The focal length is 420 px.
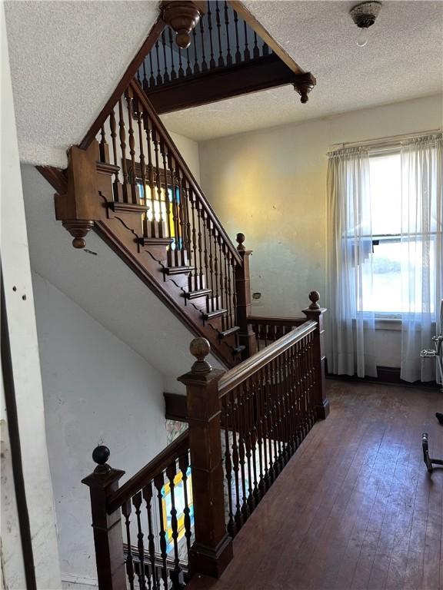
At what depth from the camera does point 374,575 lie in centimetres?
194

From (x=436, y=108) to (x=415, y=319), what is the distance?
6.88 ft

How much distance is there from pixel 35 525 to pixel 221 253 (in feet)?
11.2

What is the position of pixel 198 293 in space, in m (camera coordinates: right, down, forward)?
(-0.19, -0.02, 3.35)

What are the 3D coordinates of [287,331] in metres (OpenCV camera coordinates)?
(0.66, 0.37, 4.18)

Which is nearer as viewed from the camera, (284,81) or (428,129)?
(284,81)

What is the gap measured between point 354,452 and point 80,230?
2455 millimetres

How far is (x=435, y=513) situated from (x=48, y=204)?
2787mm

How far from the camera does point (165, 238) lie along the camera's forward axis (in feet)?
9.80

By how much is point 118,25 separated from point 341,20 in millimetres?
1624

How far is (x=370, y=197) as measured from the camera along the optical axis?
14.5ft

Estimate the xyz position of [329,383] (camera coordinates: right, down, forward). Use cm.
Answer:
(121, 99, 466)

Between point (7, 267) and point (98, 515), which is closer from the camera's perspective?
point (7, 267)

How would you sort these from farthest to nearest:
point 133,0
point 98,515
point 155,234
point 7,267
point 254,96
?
point 254,96 > point 155,234 > point 98,515 > point 133,0 > point 7,267

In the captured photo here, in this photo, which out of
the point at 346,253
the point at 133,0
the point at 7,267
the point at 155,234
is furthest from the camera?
the point at 346,253

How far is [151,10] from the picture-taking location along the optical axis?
167 centimetres

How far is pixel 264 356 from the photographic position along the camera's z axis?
2.62 metres

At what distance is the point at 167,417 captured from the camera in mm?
4648

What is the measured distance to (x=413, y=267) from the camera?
168 inches

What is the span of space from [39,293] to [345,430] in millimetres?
2738

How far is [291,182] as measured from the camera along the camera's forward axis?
4848 mm

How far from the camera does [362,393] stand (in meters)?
4.30
